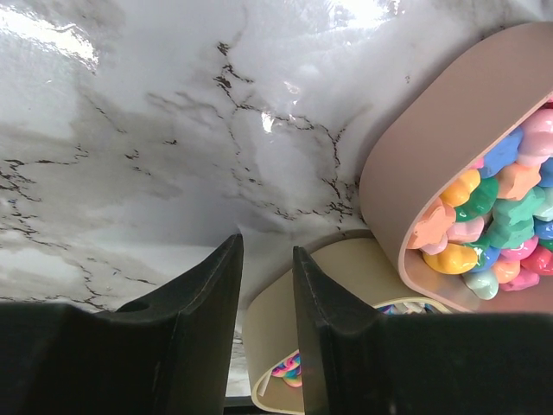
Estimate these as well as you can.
Operator: Of the spot at pixel [193, 235] and the pink tray near [415, 173], which one is farther from the camera? Reply in plain English.
Robot: As for the pink tray near [415, 173] and the spot at pixel [193, 235], the farther away is the spot at pixel [193, 235].
Operator: Of the spot at pixel [252, 384] and the spot at pixel [395, 72], which one is farther from the camera? Reply in plain English.
Robot: As for the spot at pixel [395, 72] and the spot at pixel [252, 384], the farther away is the spot at pixel [252, 384].
Operator: Of the spot at pixel [26, 16] and the spot at pixel [318, 198], which one is farther from the camera? Reply in plain English.
Robot: As for the spot at pixel [318, 198] and the spot at pixel [26, 16], the farther away is the spot at pixel [318, 198].
